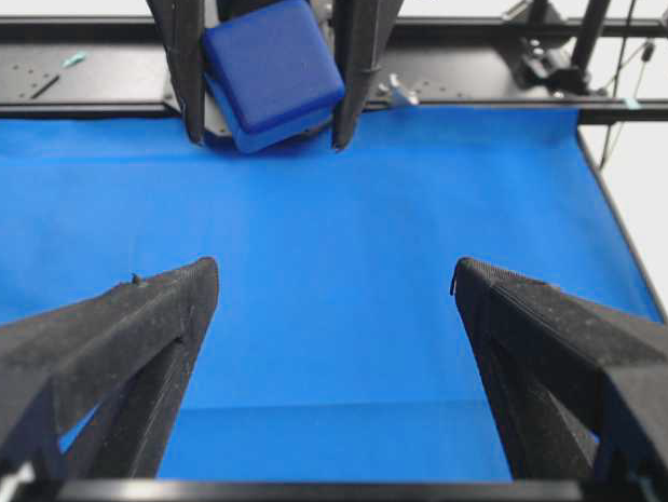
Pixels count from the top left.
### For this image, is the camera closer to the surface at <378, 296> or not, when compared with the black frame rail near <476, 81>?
Yes

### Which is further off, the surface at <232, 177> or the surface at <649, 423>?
The surface at <232, 177>

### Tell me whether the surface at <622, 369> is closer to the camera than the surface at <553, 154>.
Yes

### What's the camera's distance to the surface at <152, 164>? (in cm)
63 cm

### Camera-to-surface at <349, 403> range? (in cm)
48 cm

